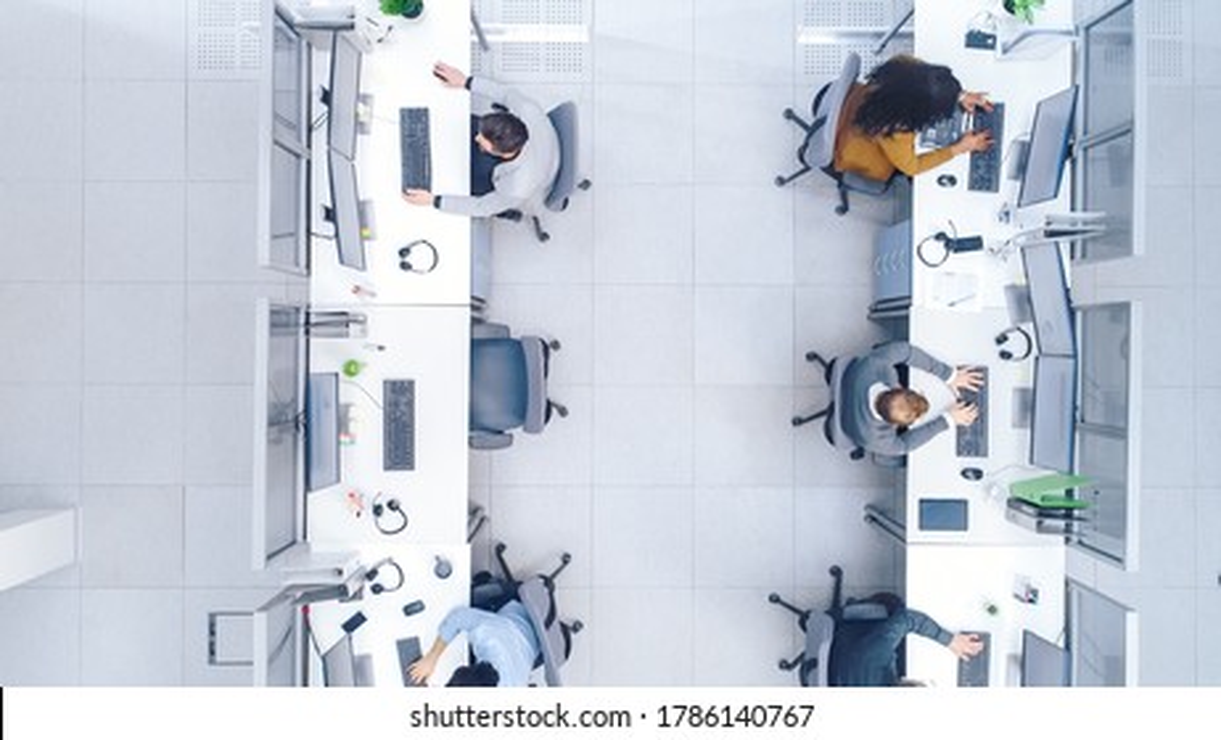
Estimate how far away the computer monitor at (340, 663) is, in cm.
311.2
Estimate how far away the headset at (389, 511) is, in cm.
319.3
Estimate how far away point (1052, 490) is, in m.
2.91
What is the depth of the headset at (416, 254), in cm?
316.8
